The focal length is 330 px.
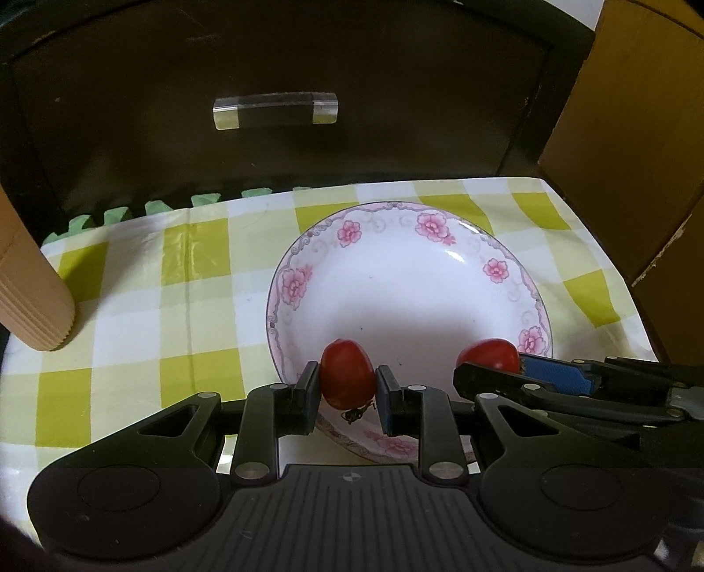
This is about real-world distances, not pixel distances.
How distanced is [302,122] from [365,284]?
12.7cm

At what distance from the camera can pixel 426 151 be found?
0.903 ft

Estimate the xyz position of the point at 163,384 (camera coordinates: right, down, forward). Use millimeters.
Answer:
(-117, 54, 176)

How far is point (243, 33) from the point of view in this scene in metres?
0.159

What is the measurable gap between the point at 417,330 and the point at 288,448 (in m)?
0.111

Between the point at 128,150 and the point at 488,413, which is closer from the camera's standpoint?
the point at 488,413

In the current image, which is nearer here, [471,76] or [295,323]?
[295,323]

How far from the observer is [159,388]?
0.175 m

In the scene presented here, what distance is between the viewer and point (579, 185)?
0.658m

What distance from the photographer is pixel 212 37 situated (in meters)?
0.155

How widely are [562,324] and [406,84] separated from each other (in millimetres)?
232

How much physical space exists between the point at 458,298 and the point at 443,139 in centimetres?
14.9

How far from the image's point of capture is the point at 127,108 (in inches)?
6.90

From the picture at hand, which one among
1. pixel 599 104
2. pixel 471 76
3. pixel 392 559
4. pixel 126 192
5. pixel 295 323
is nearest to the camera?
pixel 392 559

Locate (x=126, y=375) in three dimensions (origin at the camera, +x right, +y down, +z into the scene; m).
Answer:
(-0.146, 0.050, 0.174)

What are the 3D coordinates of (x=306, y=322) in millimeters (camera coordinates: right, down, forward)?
(-27, 15, 199)

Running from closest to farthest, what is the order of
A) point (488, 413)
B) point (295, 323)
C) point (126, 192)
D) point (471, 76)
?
1. point (488, 413)
2. point (295, 323)
3. point (471, 76)
4. point (126, 192)

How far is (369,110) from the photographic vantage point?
233 mm

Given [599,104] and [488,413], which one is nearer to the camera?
[488,413]

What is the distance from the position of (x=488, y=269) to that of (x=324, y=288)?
122 mm

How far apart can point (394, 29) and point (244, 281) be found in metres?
0.214

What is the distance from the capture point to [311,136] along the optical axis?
0.243m

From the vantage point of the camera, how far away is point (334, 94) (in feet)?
0.697
